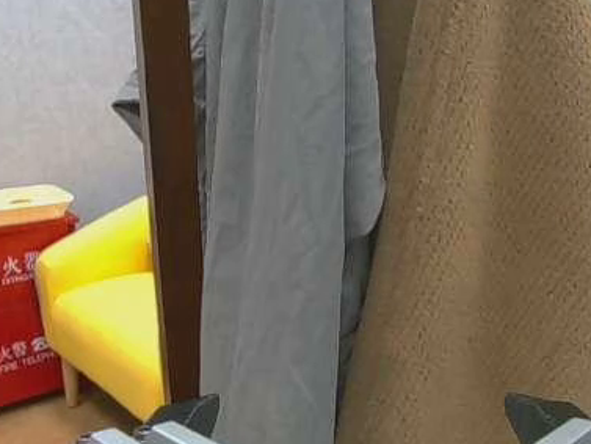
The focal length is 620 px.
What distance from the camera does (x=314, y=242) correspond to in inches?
11.01

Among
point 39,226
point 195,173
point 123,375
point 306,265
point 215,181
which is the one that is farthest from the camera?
point 39,226

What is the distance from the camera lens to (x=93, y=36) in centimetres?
203.8

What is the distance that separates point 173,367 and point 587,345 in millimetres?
328

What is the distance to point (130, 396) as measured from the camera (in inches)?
57.39

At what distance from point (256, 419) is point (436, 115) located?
17.2 centimetres

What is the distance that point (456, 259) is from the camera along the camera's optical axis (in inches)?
12.18

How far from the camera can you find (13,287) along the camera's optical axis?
1.800 metres

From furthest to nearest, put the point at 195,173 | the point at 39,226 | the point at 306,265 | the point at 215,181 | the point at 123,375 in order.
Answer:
the point at 39,226 → the point at 123,375 → the point at 195,173 → the point at 215,181 → the point at 306,265

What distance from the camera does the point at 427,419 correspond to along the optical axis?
318mm

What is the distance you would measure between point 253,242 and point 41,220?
5.467 ft

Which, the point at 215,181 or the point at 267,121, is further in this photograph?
the point at 215,181

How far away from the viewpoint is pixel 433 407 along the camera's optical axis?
318 mm

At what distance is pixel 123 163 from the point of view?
2.171 metres

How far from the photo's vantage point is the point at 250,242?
30.7cm

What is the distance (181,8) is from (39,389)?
1725mm

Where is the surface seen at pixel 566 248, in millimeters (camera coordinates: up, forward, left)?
(-13, 308, -139)

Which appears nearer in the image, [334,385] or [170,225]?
[334,385]

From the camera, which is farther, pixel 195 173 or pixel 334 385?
pixel 195 173

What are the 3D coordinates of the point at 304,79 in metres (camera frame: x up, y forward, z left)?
(0.062, 0.275, -0.005)

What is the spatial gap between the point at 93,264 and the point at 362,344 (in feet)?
5.326

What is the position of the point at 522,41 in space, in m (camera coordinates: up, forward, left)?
(0.086, 0.294, -0.109)

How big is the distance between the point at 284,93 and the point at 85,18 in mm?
1937
